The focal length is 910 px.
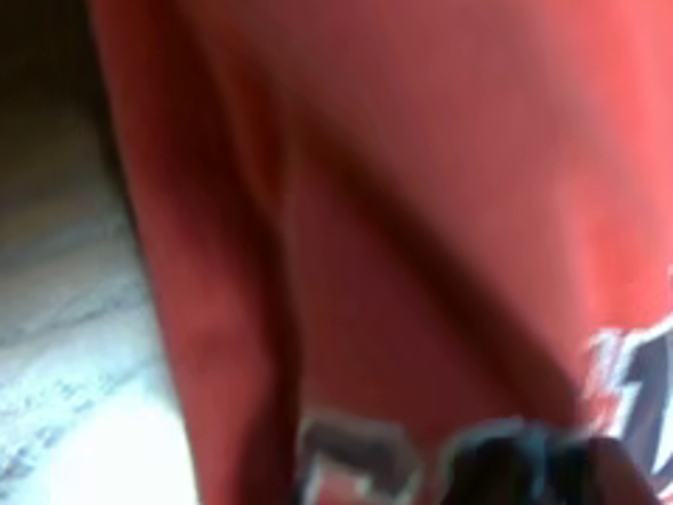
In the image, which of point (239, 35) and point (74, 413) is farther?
point (74, 413)

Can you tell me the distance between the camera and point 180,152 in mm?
136

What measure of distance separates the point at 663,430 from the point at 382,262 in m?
0.06

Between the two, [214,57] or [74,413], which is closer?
[214,57]

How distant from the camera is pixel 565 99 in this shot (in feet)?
0.44

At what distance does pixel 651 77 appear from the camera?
0.473 feet

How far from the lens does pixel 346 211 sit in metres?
0.13

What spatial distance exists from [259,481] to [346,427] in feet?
0.07

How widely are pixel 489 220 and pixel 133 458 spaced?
0.221 ft

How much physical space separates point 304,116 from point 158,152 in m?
0.02

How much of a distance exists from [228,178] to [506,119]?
4.1 cm

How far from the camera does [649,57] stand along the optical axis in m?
0.14

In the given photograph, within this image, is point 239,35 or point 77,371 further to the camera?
point 77,371

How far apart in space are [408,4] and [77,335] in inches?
2.70

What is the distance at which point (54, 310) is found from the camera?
145mm

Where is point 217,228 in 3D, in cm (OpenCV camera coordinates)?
(-1.6, -0.4, 13.8)

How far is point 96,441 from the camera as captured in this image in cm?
15.2

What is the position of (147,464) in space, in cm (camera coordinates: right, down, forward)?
(-2.8, 3.2, 15.5)

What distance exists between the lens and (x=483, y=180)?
0.429ft

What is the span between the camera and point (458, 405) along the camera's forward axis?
12.9cm

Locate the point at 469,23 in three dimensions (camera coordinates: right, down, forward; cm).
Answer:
(1.9, -3.3, 12.9)
